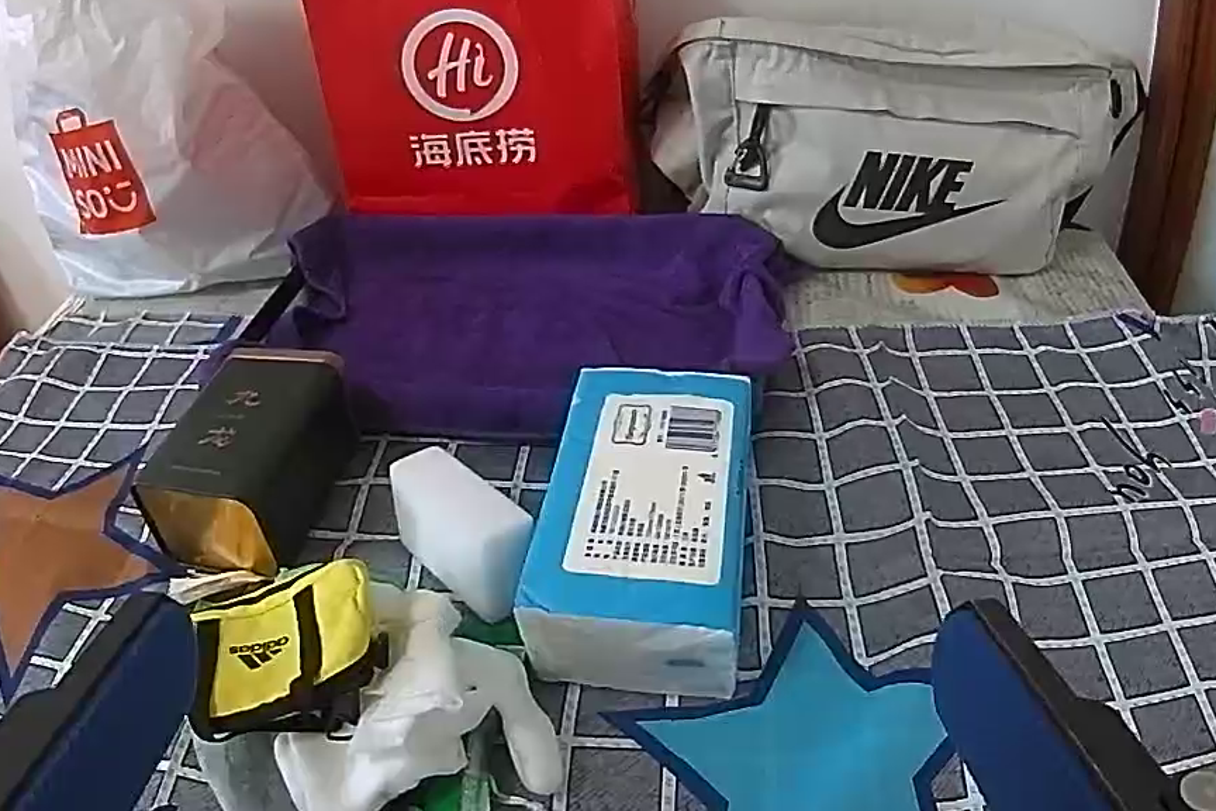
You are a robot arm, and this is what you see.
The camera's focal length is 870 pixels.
[request] From this photo, how wide is the blue tissue pack?
[reply] 91mm
[request] Of the two, the blue tissue pack and the orange star @ (51, 548), which is closest to the camera?
[reply] the blue tissue pack
[request] If you stretched a string from the grey Nike pouch @ (942, 147) straight to the blue tissue pack @ (629, 586), how long would it be?
[reply] 409mm
